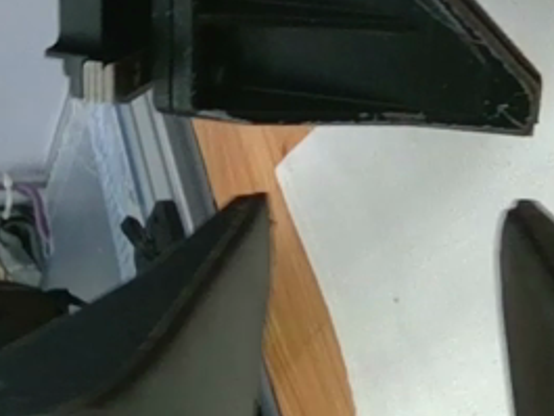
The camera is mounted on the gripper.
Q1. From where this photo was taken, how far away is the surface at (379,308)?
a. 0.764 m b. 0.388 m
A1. b.

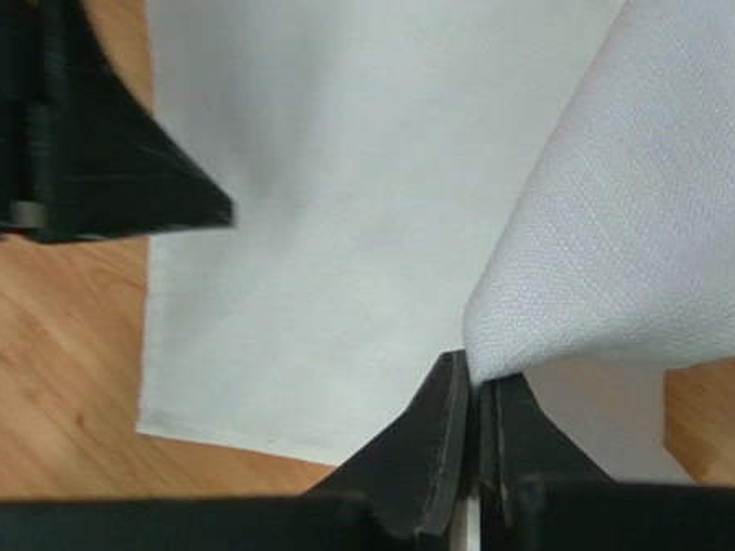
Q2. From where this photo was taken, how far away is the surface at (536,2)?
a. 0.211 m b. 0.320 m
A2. b.

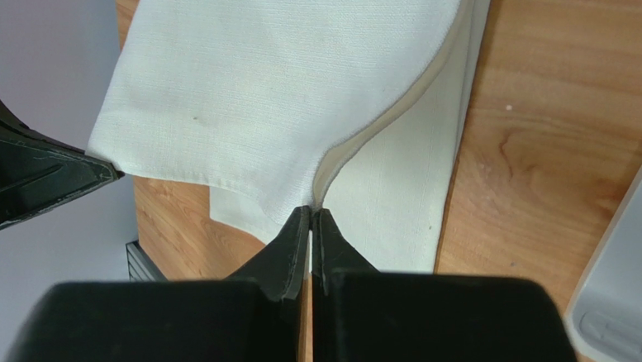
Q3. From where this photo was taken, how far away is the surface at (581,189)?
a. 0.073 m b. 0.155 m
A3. b.

